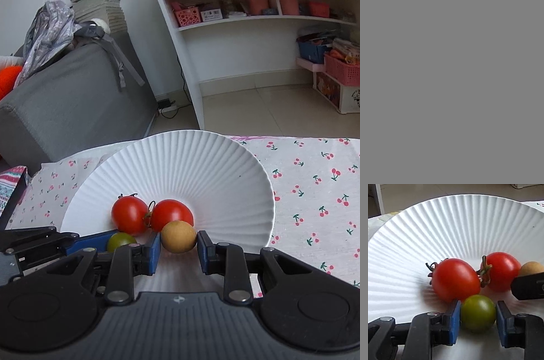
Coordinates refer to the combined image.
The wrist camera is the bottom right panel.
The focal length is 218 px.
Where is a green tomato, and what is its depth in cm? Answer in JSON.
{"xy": [478, 312], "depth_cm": 13.9}
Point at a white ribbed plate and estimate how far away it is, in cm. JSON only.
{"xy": [472, 228], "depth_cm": 23.8}
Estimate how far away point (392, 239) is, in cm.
19.4
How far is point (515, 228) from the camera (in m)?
0.238
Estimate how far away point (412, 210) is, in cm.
22.0
